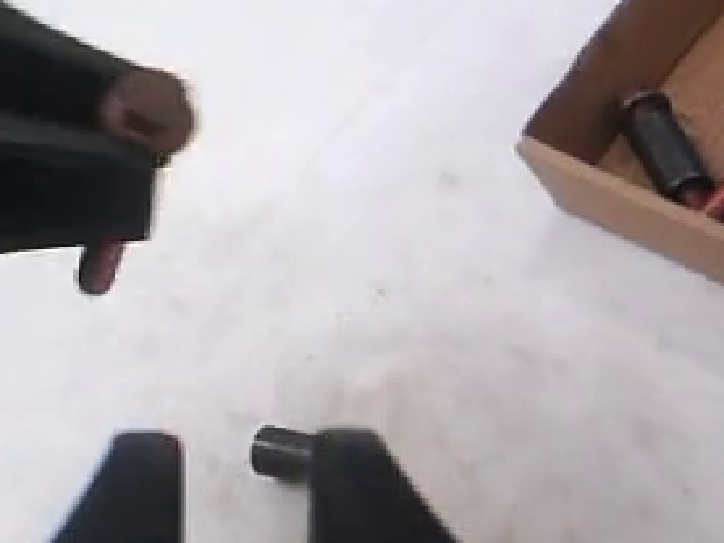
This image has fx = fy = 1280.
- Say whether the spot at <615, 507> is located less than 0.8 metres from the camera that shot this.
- Yes
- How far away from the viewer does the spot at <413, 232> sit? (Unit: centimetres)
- Roughly 51.2 centimetres from the viewpoint.
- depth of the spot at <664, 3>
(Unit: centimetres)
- I'd say 48.7 centimetres.
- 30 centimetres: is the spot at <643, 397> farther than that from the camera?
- Yes
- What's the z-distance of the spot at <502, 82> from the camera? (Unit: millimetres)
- The camera is 535 millimetres from the spot at <502, 82>.
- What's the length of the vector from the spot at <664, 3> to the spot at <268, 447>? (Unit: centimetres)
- ~22.1 centimetres
